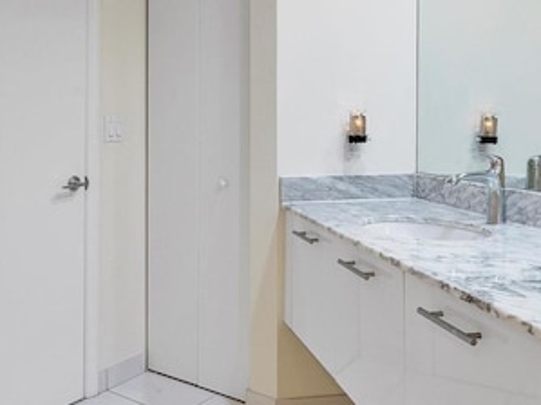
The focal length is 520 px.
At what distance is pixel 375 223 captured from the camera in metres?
1.88

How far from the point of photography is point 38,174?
6.55ft

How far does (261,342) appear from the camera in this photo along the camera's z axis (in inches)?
88.1

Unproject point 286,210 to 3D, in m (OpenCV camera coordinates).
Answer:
(0.05, 0.02, 2.10)

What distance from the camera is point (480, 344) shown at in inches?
42.4

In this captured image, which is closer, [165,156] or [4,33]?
[4,33]

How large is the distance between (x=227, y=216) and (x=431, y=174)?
862 mm

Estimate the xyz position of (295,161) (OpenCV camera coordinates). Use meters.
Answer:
(0.09, -0.17, 2.12)

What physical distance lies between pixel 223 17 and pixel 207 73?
26 centimetres

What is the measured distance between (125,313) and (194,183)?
2.30 ft

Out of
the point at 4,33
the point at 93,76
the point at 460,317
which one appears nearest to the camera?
the point at 460,317

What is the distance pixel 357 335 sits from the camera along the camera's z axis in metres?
1.58

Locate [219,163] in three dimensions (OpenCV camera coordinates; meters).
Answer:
(-0.24, -0.18, 2.30)

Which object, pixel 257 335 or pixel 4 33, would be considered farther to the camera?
pixel 257 335

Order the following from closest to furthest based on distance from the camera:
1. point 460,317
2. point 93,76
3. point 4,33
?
point 460,317
point 4,33
point 93,76

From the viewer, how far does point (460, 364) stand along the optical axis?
114 cm

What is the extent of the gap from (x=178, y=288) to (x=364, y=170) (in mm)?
1009

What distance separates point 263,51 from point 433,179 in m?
0.86

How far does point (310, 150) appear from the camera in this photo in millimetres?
2135

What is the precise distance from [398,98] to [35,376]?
186cm

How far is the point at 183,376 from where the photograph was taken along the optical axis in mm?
2520

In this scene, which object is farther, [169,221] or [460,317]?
[169,221]

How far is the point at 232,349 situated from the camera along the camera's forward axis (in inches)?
94.0
